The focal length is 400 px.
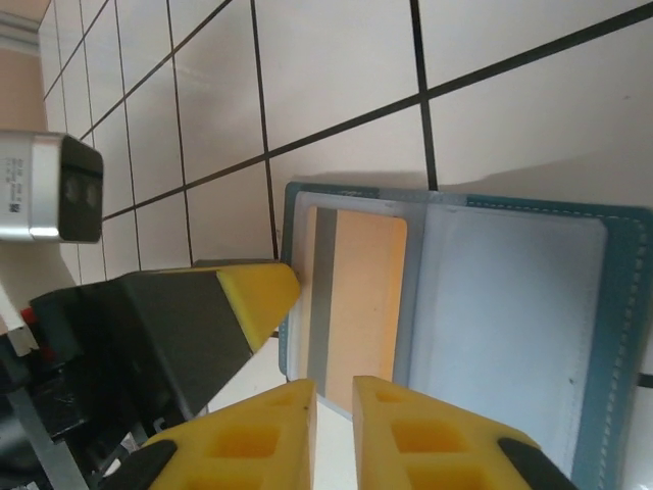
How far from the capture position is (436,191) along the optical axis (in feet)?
0.501

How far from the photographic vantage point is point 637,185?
11.0 cm

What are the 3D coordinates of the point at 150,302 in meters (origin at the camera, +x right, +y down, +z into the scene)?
(-0.060, 0.018, 0.138)

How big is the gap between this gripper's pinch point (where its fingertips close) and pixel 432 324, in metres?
0.074

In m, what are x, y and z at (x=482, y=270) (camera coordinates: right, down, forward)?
(0.055, 0.007, 0.142)

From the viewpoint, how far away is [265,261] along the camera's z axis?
228 mm

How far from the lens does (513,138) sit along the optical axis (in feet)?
0.432

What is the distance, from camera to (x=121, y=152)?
37.7 cm

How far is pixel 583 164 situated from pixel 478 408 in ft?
0.296

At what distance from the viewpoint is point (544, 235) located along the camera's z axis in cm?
12.7

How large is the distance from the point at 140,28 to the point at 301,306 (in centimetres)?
28.7

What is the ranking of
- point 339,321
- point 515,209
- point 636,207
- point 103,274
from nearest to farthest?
point 636,207
point 515,209
point 339,321
point 103,274

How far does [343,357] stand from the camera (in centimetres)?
18.2

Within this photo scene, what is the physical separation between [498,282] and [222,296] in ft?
0.323

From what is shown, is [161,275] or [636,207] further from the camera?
[161,275]

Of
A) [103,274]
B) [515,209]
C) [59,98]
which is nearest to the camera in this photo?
[515,209]

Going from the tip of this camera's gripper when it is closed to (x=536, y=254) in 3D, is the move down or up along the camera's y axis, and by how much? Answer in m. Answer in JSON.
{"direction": "up", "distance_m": 0.033}

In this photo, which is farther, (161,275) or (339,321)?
(339,321)

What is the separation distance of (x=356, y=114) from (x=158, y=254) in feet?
0.745

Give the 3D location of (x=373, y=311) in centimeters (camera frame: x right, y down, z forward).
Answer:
(2.0, 2.6, 16.8)

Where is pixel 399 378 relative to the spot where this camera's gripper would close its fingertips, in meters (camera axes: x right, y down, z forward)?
(0.028, 0.018, 0.070)

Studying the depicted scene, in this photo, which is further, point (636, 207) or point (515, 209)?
point (515, 209)

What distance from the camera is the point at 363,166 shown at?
177mm

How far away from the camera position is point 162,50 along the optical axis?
30.4 cm

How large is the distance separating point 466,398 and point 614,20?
0.419 feet

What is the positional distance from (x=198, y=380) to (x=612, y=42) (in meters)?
0.165

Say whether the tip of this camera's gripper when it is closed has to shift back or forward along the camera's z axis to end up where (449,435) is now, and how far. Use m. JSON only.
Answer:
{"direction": "back", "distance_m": 0.025}
